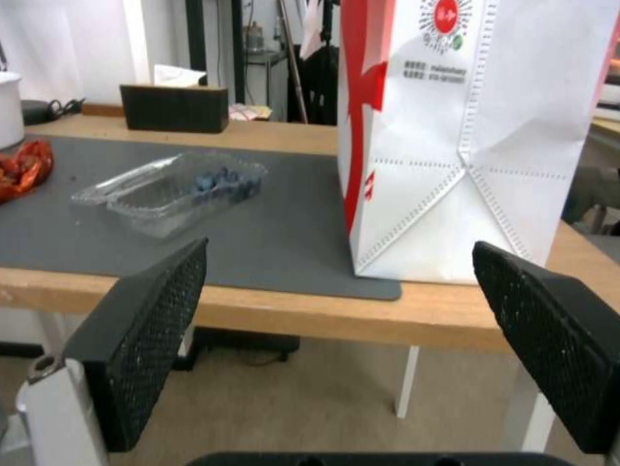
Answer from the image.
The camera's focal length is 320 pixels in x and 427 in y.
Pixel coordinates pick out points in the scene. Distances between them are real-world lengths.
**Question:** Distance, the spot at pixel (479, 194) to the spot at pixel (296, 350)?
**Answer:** 1.190 m.

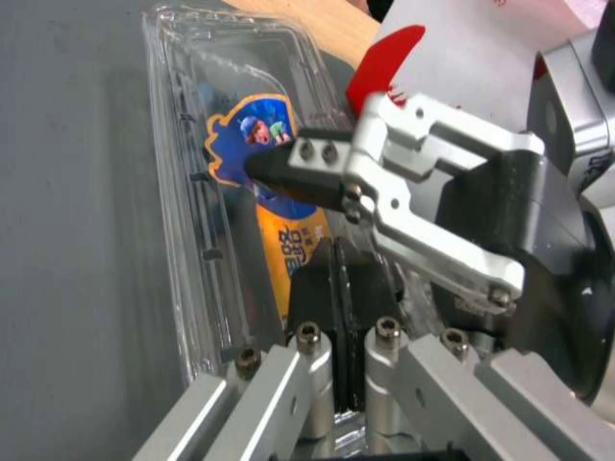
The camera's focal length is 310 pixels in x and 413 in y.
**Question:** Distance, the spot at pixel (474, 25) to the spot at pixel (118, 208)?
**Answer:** 0.253 m.

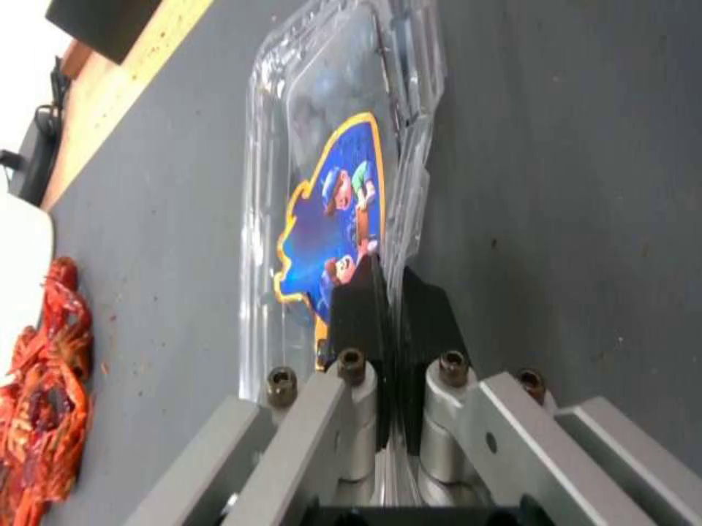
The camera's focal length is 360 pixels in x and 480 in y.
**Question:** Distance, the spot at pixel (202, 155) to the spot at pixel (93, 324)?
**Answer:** 0.186 m.

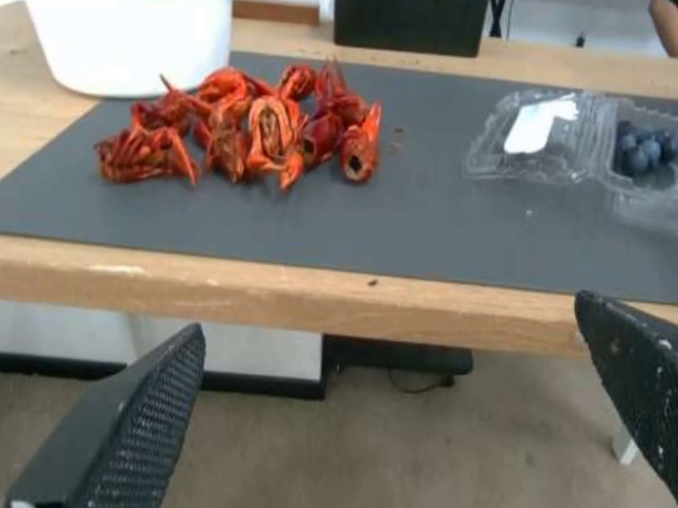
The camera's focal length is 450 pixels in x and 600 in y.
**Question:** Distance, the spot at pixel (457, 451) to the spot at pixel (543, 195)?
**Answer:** 0.918 m.

